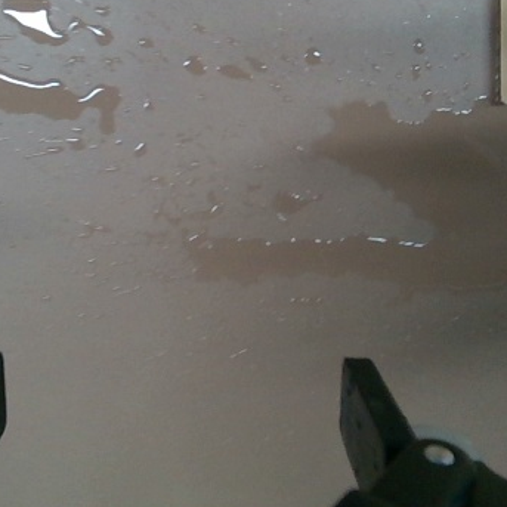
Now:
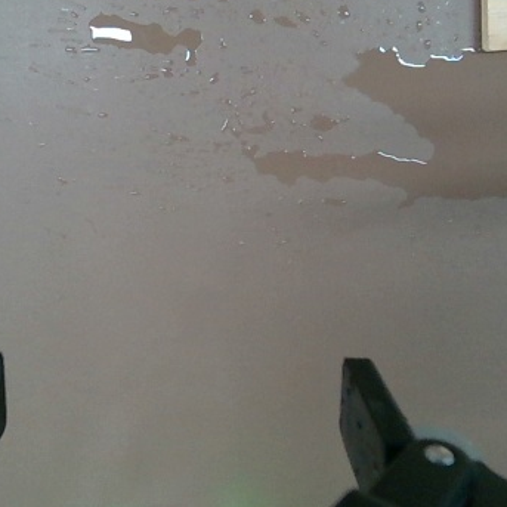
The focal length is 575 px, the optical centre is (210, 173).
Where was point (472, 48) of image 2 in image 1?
[487, 95]
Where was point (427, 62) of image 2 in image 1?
[427, 118]
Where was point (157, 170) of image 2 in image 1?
[71, 269]
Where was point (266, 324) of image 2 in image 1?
[224, 448]
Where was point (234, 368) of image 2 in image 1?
[185, 500]
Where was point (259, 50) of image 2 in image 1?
[199, 111]
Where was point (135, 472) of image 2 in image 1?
out of view
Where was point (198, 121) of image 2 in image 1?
[122, 206]
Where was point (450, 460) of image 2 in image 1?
on the gripper
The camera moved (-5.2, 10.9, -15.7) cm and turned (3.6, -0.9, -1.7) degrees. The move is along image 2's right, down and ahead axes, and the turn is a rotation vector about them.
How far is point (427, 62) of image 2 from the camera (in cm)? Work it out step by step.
Same point in image 1: (427, 118)
Lens distortion: small
Without the rotation = (427, 118) rotated by (-3.6, 0.9, 1.7) degrees = (438, 161)
Parallax in y = 161 - 62 = 99 px
Pixels from centre = 161 - 173 = -12 px
Depth = (focal length × move down - pixels from centre × move ahead) / parallax = (575 × 10.9 - (-12) × (-15.7)) / 99 = (6267.5 - 188.4) / 99 = 6079.1 / 99 = 61.4 cm
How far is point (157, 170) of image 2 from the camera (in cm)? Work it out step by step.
Same point in image 1: (71, 269)
Lens distortion: small
Without the rotation = (71, 269) rotated by (-3.6, 0.9, 1.7) degrees = (76, 302)
Parallax in y = 302 - 170 = 132 px
Pixels from centre = 302 - 173 = 129 px
Depth = (focal length × move down - pixels from centre × move ahead) / parallax = (575 × 10.9 - 129 × (-15.7)) / 132 = (6267.5 - (-2025.3)) / 132 = 8292.8 / 132 = 62.8 cm
